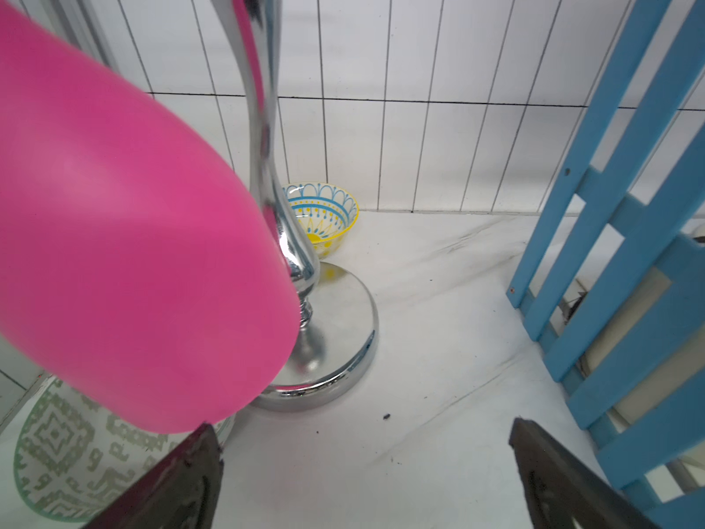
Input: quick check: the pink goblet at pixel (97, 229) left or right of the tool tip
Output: Left.
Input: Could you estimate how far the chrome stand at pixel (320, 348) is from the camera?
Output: 242 mm.
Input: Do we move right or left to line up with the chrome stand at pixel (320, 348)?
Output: Left.
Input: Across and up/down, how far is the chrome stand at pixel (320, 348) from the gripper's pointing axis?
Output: Left by 32 mm, down by 78 mm.
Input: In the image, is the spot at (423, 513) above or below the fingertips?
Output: Below.
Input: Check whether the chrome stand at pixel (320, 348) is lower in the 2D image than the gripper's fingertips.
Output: No.
